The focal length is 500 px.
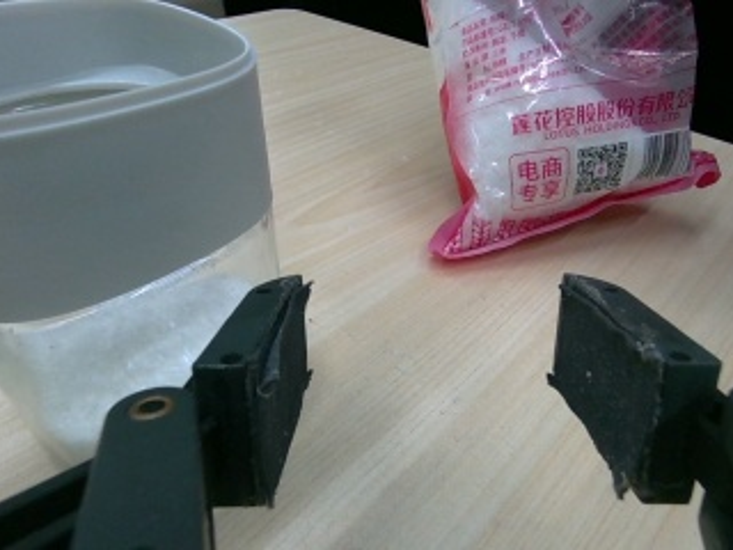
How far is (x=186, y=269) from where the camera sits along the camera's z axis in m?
0.108

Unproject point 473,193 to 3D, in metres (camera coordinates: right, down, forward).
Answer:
(0.048, -0.037, 0.222)

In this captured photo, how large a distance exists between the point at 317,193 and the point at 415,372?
124 mm

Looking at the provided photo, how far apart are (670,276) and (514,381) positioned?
10.5 centimetres

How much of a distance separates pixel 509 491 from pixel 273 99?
1.007 ft

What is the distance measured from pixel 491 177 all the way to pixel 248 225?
132 mm

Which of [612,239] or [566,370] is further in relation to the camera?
[612,239]

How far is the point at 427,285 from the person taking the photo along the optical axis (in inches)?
8.26

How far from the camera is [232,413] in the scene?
0.071m

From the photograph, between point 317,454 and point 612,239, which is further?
point 612,239

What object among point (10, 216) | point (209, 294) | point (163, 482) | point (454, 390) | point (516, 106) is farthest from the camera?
point (516, 106)

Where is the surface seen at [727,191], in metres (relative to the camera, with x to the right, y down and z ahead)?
(0.214, -0.050, 0.281)

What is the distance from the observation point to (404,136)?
319 mm

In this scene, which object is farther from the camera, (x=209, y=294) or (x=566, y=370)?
(x=209, y=294)

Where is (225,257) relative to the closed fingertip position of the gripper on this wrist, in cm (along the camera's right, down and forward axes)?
(-4.9, -1.2, 0.5)

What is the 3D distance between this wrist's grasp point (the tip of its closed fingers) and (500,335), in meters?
0.085

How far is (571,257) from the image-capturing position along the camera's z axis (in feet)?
0.746

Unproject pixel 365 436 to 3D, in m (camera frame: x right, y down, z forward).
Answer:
(0.000, 0.050, 0.155)

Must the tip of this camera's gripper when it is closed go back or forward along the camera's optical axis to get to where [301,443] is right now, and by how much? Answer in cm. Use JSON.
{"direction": "forward", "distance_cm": 4.0}

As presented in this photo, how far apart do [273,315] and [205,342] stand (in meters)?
0.029

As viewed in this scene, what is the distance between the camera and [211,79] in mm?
94

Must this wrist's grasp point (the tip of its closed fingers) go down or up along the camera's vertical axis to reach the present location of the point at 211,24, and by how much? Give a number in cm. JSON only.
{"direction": "up", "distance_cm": 6.5}

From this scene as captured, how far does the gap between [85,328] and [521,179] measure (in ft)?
0.576

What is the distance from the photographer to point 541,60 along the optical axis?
0.736 ft

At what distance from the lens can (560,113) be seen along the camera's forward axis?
21.7 centimetres

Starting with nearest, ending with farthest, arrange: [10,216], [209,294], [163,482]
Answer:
1. [163,482]
2. [10,216]
3. [209,294]

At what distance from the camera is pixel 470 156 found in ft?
0.735
